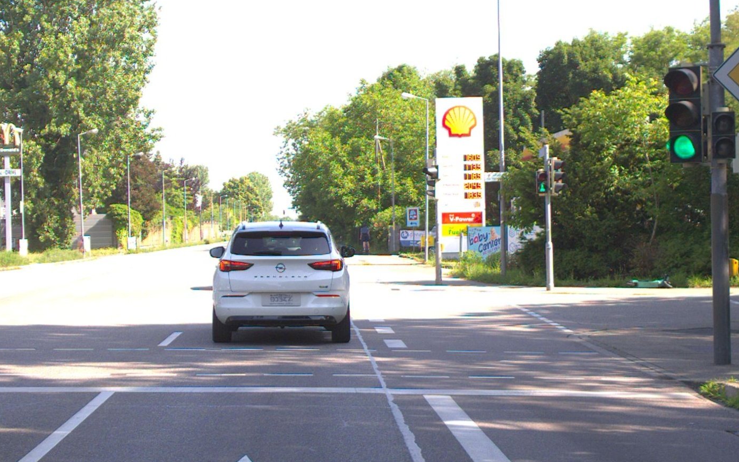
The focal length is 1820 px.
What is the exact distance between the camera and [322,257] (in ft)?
75.8

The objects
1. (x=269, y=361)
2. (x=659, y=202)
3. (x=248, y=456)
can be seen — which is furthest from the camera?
(x=659, y=202)

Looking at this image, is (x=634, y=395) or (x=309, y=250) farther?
(x=309, y=250)

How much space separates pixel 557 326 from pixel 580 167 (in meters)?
22.0

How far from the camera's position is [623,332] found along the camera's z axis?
2659 centimetres

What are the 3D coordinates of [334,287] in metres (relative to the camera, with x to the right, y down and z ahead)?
(-0.45, 0.70, 23.07)

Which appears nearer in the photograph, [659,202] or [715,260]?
[715,260]

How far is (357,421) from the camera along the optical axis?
14431mm

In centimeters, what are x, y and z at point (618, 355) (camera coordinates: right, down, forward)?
(306, 152, 2238)

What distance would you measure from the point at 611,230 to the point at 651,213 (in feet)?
4.55

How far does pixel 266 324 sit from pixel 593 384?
238 inches

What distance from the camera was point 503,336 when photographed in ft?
83.4

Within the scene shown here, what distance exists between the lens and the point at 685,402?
16.7m

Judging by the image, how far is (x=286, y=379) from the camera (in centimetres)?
1818

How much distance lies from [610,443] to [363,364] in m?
7.04

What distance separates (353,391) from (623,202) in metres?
33.8

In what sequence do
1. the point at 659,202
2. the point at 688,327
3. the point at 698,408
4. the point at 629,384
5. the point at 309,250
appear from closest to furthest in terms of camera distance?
the point at 698,408 → the point at 629,384 → the point at 309,250 → the point at 688,327 → the point at 659,202

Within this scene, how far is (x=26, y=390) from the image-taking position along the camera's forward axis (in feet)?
55.1

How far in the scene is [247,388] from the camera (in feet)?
56.0

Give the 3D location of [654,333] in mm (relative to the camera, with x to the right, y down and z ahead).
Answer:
(4125, 1467, 26448)

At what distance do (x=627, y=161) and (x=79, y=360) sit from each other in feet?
99.4

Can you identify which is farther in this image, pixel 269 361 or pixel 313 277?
pixel 313 277

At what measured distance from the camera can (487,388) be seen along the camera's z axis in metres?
17.5
